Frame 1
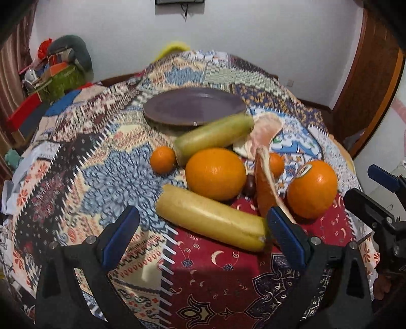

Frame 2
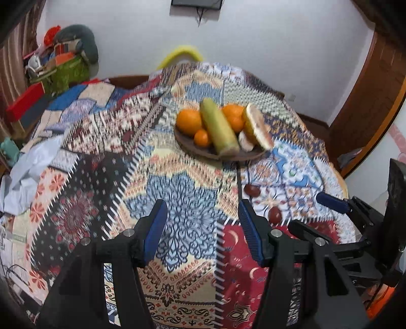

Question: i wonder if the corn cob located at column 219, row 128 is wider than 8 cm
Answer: no

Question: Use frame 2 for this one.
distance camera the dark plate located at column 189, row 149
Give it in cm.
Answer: 27.0

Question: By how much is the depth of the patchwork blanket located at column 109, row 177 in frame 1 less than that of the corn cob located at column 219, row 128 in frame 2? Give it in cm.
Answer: 6.9

